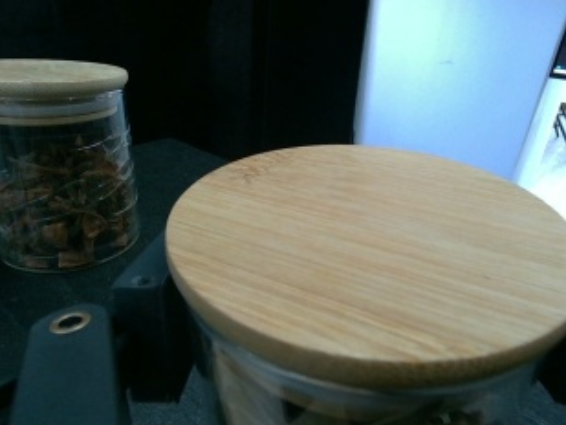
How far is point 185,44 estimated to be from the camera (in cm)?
134.6

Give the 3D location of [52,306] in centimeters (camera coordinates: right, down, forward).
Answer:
(-9.4, 3.9, 17.1)

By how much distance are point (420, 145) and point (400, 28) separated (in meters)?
0.482

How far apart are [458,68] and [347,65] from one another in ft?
1.448

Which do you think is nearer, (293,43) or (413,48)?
(293,43)

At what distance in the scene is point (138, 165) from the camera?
0.312m

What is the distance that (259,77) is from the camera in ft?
4.799

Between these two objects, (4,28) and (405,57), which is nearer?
(4,28)

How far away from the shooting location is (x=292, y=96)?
1503 mm

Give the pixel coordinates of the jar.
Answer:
(380, 295)

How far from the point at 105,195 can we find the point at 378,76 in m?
1.664

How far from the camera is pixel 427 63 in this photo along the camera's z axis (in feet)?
5.082

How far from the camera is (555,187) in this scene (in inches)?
101.13

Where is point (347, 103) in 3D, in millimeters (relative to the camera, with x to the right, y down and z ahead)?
(249, -421, 1522)

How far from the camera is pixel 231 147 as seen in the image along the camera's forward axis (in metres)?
1.579

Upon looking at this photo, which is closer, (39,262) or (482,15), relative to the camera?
(39,262)

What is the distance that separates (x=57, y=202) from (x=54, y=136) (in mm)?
29

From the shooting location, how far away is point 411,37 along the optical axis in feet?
5.081
